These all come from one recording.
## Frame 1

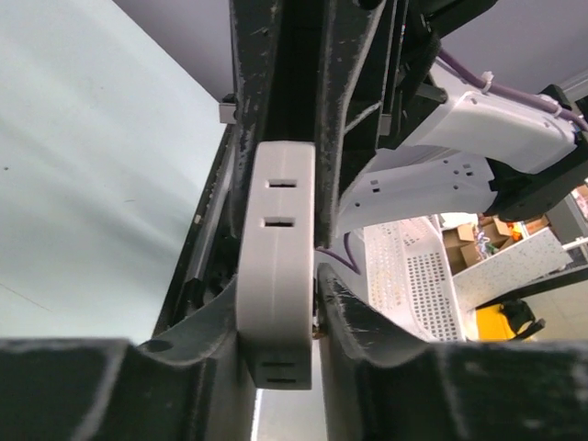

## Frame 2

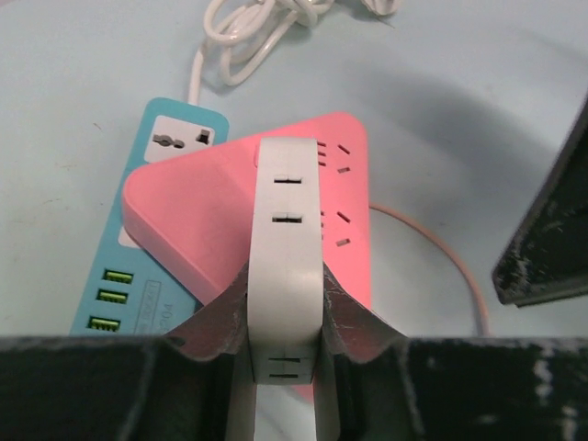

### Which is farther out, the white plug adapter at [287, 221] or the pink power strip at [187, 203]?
pink power strip

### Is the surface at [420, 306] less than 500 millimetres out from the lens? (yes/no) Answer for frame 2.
Yes

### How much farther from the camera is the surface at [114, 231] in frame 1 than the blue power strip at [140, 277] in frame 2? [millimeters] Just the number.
229

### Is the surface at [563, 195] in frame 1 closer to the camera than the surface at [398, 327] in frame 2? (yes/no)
No

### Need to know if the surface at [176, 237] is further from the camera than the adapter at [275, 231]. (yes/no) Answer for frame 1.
Yes

